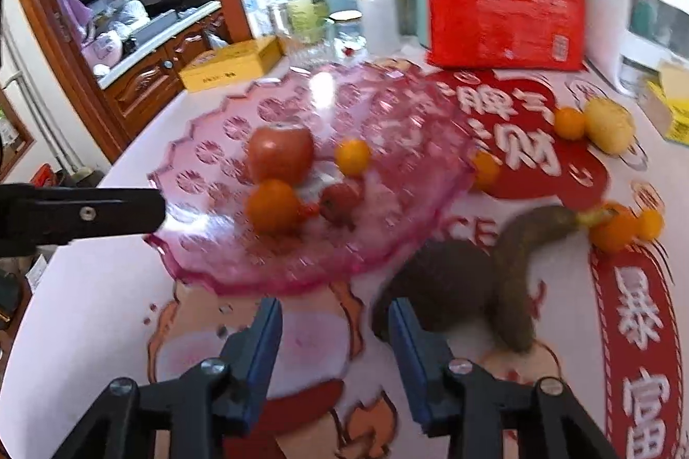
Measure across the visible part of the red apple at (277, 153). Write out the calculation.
Actual span ≈ 6.1 cm
Endpoints: (246, 153), (313, 153)
Apparent span = 313 − 246 = 67 px
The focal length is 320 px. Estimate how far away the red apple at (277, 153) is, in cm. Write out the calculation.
Distance = focal length × actual span / apparent span = 320 × 6.1 / 67 = 29.1 cm
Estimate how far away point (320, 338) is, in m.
0.21
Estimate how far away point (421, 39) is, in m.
0.48
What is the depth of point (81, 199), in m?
0.08
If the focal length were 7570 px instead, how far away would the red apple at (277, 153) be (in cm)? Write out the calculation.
Distance = focal length × actual span / apparent span = 7570 × 6.1 / 67 = 689.2 cm
